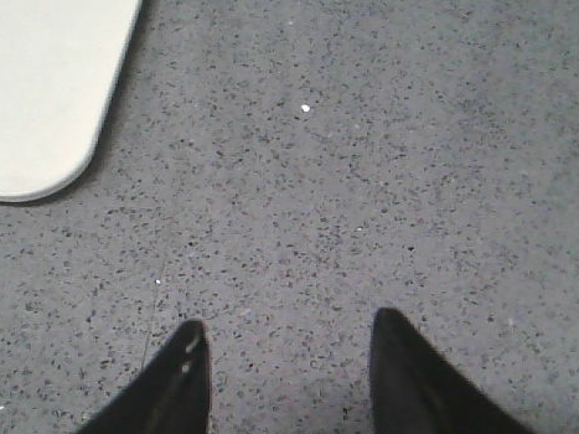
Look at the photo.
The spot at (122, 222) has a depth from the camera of twelve inches.
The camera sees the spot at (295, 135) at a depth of thirteen inches.
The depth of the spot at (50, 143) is thirteen inches.
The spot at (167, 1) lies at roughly sixteen inches from the camera.
